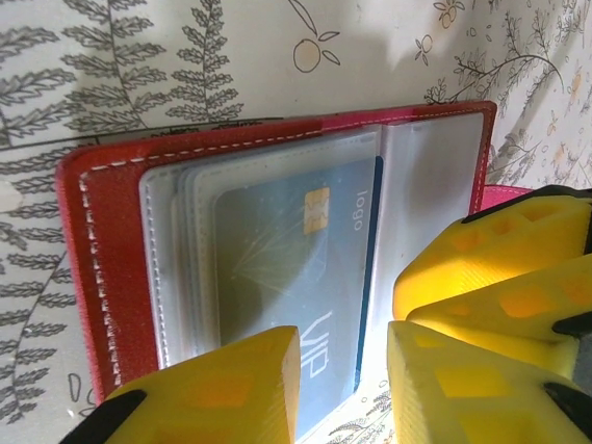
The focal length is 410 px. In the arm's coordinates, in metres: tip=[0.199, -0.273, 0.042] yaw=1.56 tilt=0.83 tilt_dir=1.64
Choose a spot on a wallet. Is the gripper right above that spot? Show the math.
Wallet: pixel (211, 238)
Going straight down, the gripper lands at: (287, 307)
Offset right in the image ≈ -0.018 m
Offset up in the image ≈ 0.029 m
Image right, in the arm's axes = (cos(yaw), sin(yaw)) = (cos(1.56), sin(1.56)) = (0.011, 1.000)
Image up, in the arm's axes = (-sin(yaw), cos(yaw)) = (-1.000, 0.011)
Move = offset right × image right + offset up × image up = -0.018 × (0.011, 1.000) + 0.029 × (-1.000, 0.011) = (-0.029, -0.018) m
Goal = tip + move = (0.199, -0.273) + (-0.029, -0.018) = (0.170, -0.291) m
Distance to move = √((-0.029)² + (-0.018)²) = 0.034 m
Lined up (within 0.02 m)? 0.034 ≥ 0.02, so no
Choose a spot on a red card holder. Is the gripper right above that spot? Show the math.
Red card holder: pixel (98, 176)
Going straight down, the gripper lands at: (287, 307)
Offset right in the image ≈ -0.034 m
Offset up in the image ≈ 0.046 m
Image right, in the arm's axes = (cos(yaw), sin(yaw)) = (cos(1.56), sin(1.56)) = (0.011, 1.000)
Image up, in the arm's axes = (-sin(yaw), cos(yaw)) = (-1.000, 0.011)
Move = offset right × image right + offset up × image up = -0.034 × (0.011, 1.000) + 0.046 × (-1.000, 0.011) = (-0.046, -0.033) m
Goal = tip + move = (0.199, -0.273) + (-0.046, -0.033) = (0.153, -0.306) m
Distance to move = √((-0.046)² + (-0.033)²) = 0.057 m
Lined up (within 0.02 m)? 0.057 ≥ 0.02, so no
